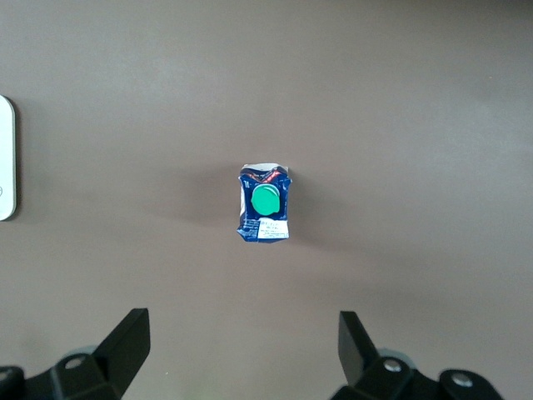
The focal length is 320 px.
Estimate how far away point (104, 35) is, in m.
0.52
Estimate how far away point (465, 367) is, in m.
0.60
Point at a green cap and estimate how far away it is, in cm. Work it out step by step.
Location: (265, 195)
Endpoints: (266, 184), (266, 215)
Span in pixels = 215 − 184 = 31 px
Physical span ≈ 3.5 cm
Depth = focal length × physical span / span in pixels = 320 × 3.5 / 31 = 36.1 cm
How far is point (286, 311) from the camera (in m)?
0.59
